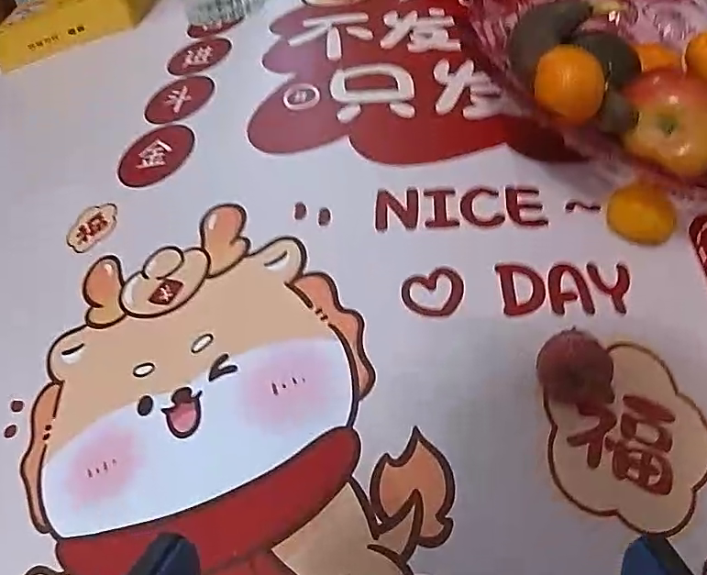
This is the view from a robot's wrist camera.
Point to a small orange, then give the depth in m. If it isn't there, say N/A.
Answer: <641, 213>, 0.257 m
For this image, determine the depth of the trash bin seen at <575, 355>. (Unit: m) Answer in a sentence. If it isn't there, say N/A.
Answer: N/A
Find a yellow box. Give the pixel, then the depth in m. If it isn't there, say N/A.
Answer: <77, 18>, 0.488 m
